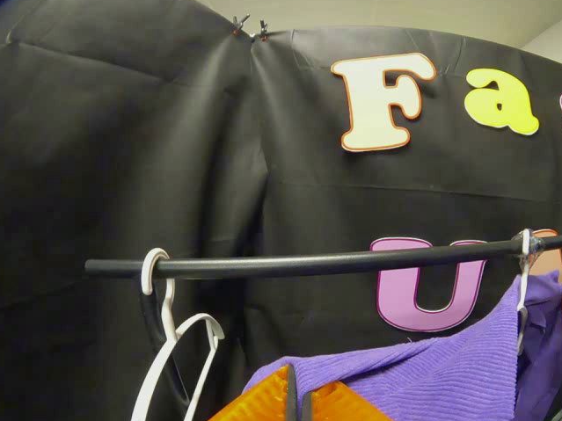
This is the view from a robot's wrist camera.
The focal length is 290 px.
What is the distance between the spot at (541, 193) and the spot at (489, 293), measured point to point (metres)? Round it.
My estimate is 0.32 m.
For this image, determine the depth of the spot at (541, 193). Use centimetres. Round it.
Somewhere near 47 cm.
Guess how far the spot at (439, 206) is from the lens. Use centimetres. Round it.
About 58 cm from the camera.
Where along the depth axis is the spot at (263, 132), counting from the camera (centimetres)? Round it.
72 cm, roughly.
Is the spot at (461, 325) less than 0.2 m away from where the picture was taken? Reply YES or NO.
NO
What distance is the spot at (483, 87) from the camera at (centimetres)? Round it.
Around 53 cm.
